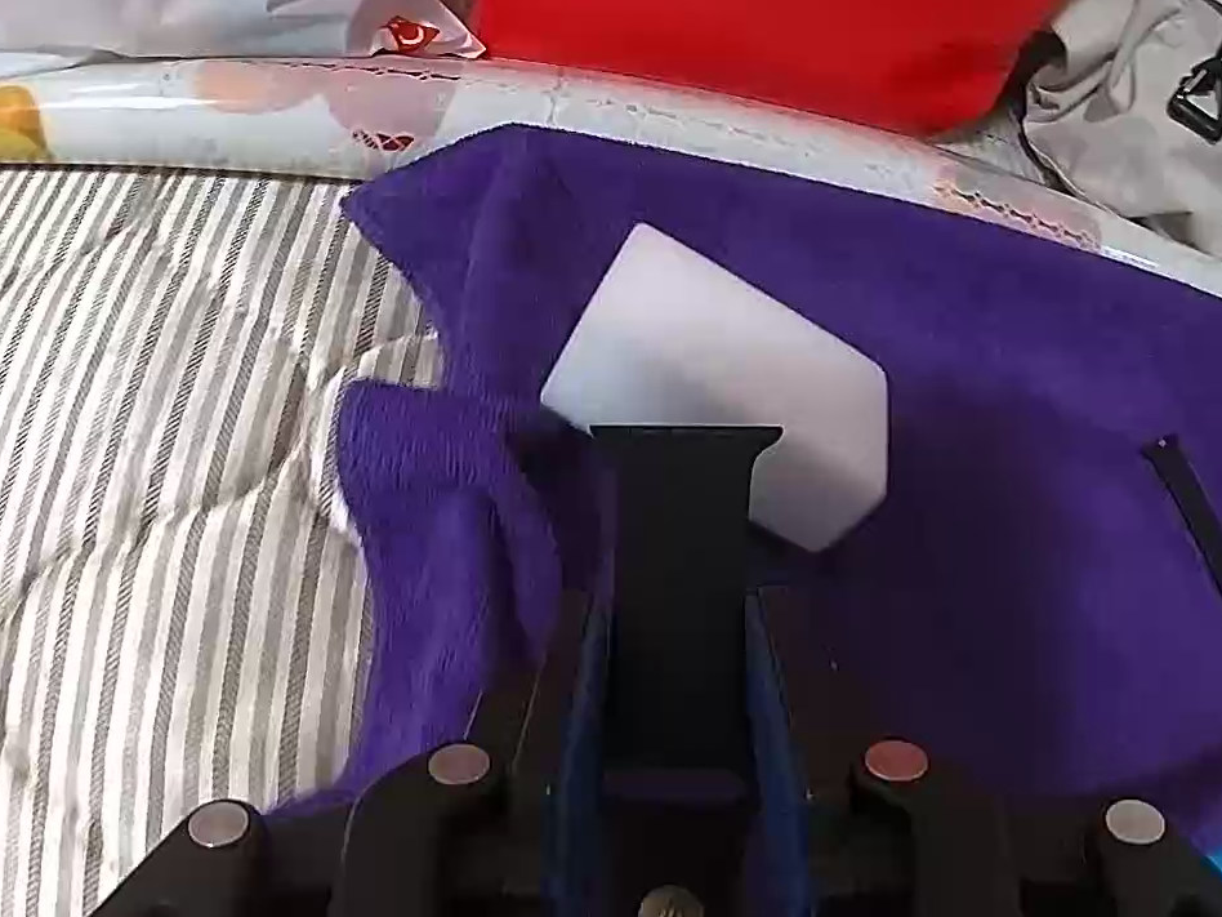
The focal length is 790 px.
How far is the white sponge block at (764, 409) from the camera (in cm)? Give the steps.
Actual span: about 8.3 cm
Edges: (586, 309), (887, 479)
Span in the image = sqrt((887 - 586)^2 + (479 - 309)^2) = 346 px
Depth = focal length * actual span / span in the image = 790 * 8.3 / 346 = 19.0 cm
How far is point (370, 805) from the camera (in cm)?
7.0
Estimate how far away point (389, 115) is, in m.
0.211
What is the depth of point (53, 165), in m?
0.204
